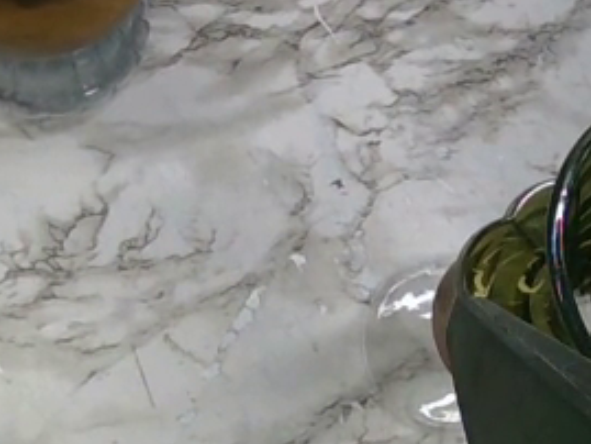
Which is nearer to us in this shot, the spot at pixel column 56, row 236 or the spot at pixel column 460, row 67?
spot at pixel column 56, row 236
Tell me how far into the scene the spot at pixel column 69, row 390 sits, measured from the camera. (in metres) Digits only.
0.401
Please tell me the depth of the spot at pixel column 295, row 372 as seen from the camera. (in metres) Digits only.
0.425
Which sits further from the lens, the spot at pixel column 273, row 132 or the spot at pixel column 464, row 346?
spot at pixel column 273, row 132
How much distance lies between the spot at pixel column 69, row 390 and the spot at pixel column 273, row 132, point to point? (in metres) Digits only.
0.167
